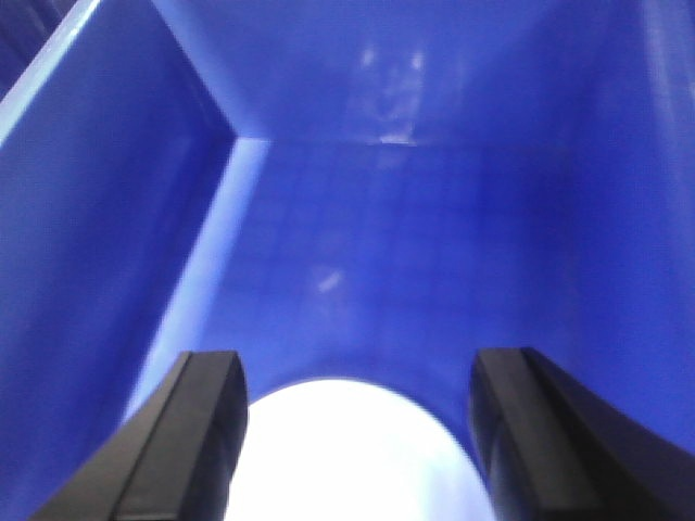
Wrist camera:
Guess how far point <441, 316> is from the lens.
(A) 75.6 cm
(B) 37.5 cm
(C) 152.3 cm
(B) 37.5 cm
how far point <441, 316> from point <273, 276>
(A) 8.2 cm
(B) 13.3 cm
(B) 13.3 cm
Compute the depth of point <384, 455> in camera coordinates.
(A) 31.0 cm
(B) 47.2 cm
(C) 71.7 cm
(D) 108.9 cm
(A) 31.0 cm
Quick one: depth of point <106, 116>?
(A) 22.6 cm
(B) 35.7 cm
(B) 35.7 cm
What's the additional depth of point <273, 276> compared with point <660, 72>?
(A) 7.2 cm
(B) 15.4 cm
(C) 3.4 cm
(B) 15.4 cm
